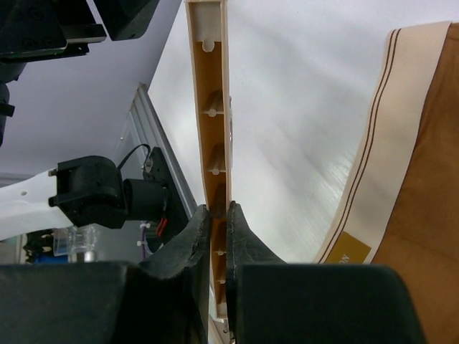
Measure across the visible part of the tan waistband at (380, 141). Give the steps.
Real size ≈ 3.4 cm
Opposite edges: (363, 136), (412, 152)
Size in pixels = √((412 - 363)² + (152 - 136)²) = 52 px
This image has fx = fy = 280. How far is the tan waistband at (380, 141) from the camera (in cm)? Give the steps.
Depth = focal length × real size / size in pixels = 280 × 3.4 / 52 = 18.3 cm
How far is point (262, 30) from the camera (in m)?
0.305
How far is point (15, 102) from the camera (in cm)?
53.1
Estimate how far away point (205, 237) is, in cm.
9.7
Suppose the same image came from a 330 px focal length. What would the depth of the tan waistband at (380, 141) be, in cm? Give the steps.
Depth = focal length × real size / size in pixels = 330 × 3.4 / 52 = 21.6 cm
